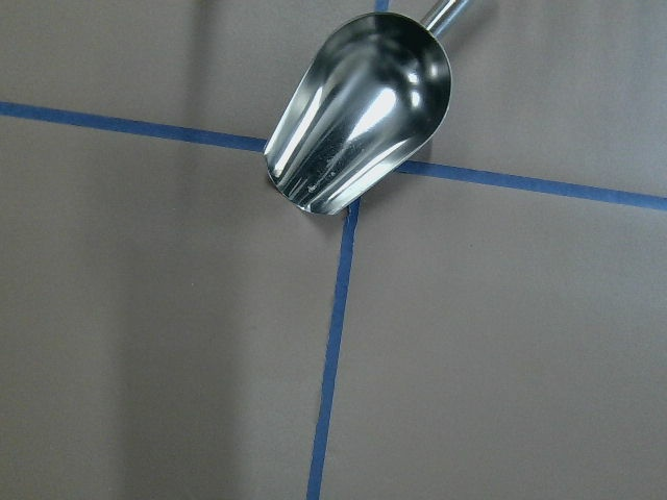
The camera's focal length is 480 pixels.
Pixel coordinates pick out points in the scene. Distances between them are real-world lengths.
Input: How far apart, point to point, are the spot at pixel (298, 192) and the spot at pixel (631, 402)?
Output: approximately 31.6cm
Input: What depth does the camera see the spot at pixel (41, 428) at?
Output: approximately 36.4cm
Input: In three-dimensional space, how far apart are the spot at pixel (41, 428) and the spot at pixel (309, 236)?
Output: approximately 25.0cm
